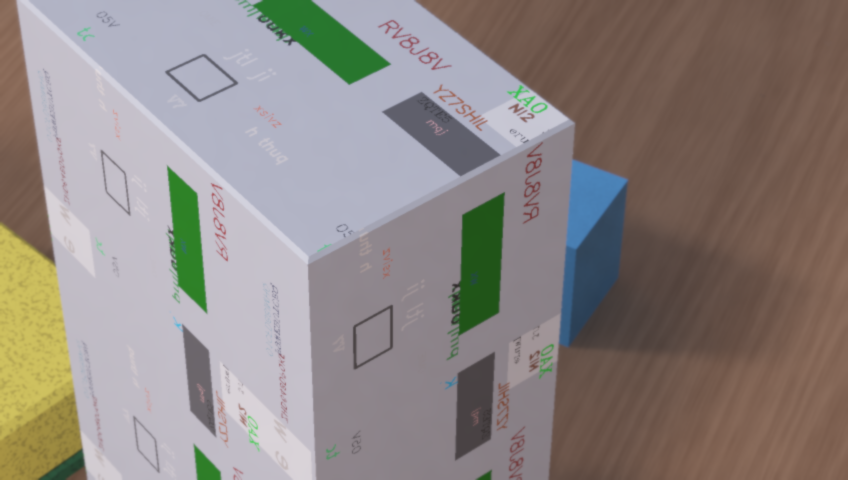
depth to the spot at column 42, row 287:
56.2 cm
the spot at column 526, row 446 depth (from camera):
44.4 cm
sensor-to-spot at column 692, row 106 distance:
66.8 cm
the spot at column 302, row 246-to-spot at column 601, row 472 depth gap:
19.4 cm
